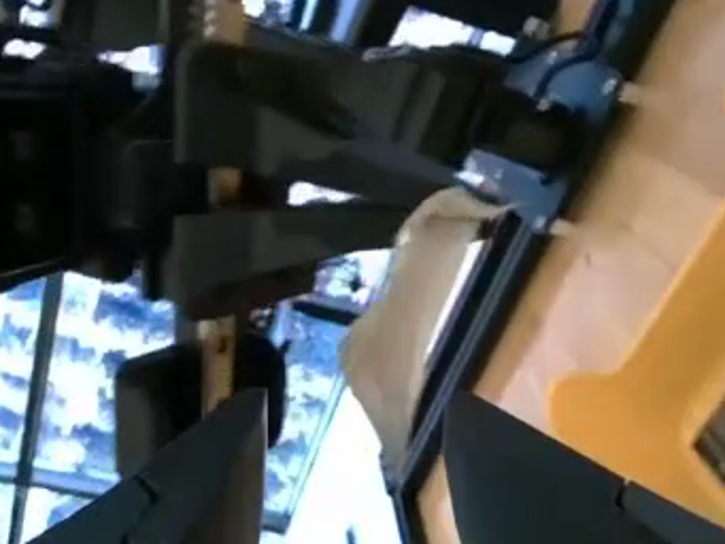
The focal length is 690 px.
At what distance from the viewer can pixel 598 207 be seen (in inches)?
20.60

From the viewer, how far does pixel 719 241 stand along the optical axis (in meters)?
0.334

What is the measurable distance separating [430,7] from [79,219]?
2.307 feet

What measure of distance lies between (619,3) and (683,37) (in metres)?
0.059

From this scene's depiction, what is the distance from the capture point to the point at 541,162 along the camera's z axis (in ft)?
1.777

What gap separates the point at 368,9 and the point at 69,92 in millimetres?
687

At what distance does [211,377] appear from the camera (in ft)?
0.680

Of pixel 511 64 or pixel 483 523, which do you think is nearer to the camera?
pixel 483 523

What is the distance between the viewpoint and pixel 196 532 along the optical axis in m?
0.060

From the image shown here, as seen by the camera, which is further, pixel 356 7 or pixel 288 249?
pixel 356 7

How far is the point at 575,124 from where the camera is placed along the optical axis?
536 mm

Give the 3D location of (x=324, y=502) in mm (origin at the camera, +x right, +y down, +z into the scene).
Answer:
(-208, 1214, 3572)

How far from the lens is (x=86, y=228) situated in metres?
0.190

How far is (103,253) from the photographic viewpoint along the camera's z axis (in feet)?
0.636

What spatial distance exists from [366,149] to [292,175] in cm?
1.9

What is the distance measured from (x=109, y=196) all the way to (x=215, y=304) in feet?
0.141

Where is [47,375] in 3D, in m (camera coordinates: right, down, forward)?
(-1.679, 0.548, 3.491)

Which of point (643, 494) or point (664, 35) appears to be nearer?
point (643, 494)

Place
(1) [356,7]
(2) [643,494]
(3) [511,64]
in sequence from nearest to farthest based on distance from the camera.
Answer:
(2) [643,494] < (3) [511,64] < (1) [356,7]

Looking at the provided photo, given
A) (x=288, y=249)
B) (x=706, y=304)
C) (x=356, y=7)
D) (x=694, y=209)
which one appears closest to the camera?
(x=288, y=249)

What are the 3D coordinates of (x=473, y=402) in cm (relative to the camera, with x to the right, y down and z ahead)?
(1.6, 1.9, 10.2)

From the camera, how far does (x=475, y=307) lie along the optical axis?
2.095 feet

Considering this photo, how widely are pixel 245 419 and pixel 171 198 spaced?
11.5cm
